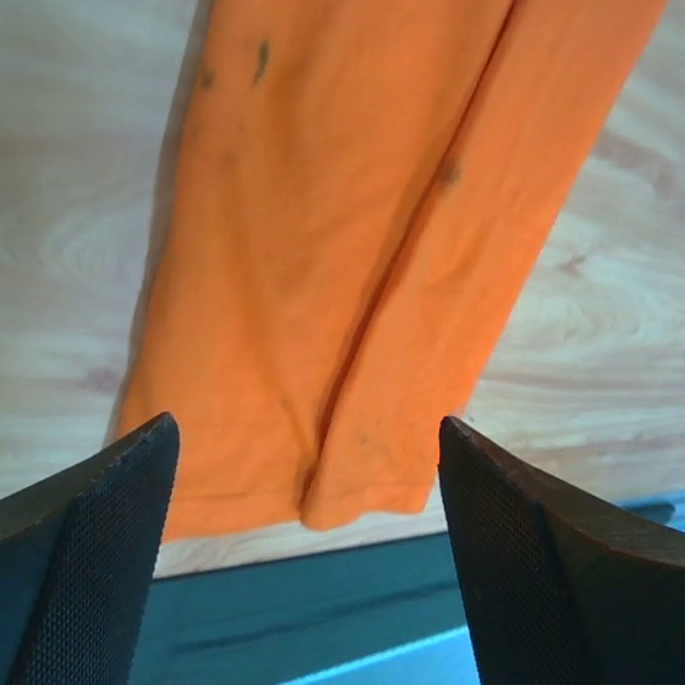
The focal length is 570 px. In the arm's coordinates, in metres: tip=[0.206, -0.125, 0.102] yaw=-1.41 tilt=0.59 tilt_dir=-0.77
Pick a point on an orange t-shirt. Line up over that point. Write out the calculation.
Orange t-shirt: pixel (382, 155)
Going straight down, the gripper lands at: (197, 302)
Error right in the image ≈ 0.081 m
Error up in the image ≈ 0.048 m
Image right, in the arm's axes = (cos(yaw), sin(yaw)) = (cos(-1.41), sin(-1.41)) = (0.160, -0.987)
Image up, in the arm's axes = (-sin(yaw), cos(yaw)) = (0.987, 0.160)
Move = error right × image right + error up × image up = 0.081 × (0.160, -0.987) + 0.048 × (0.987, 0.160) = (0.060, -0.072) m
New position = tip + move = (0.206, -0.125) + (0.060, -0.072) = (0.266, -0.197) m
Length of the move = √(0.060² + (-0.072)²) = 0.094 m
Already lined up (within 0.02 m)? 0.094 ≥ 0.02, so no
